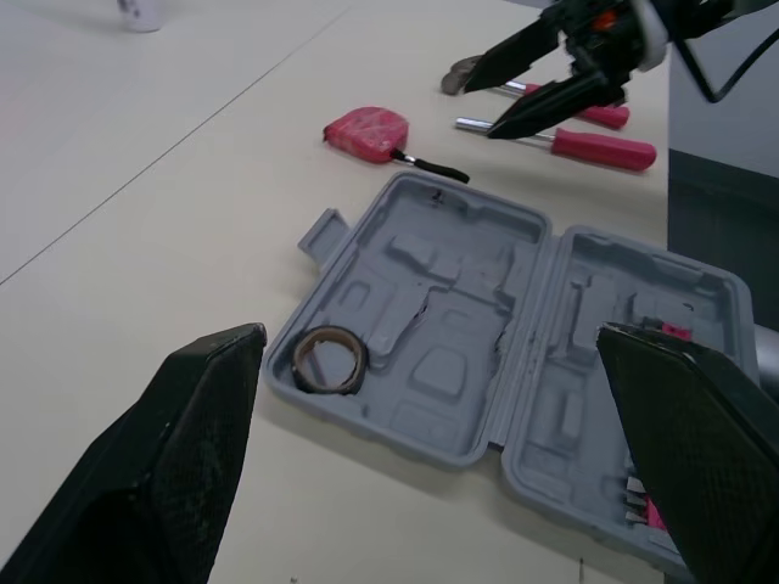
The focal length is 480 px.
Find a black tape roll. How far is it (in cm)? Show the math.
Position in the image: (329, 333)
Opposite edges: (292, 359), (366, 359)
Apparent span = 366 - 292 = 74 px
Actual span: about 3.9 cm
Distance from the camera = focal length * actual span / apparent span = 480 * 3.9 / 74 = 25.3 cm
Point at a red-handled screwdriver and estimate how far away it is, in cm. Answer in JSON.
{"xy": [617, 152], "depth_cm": 40.8}
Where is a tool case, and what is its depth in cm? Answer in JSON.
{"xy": [477, 309], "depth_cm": 29.5}
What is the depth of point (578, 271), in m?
0.314
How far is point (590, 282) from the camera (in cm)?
29.8
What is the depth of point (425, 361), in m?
0.267
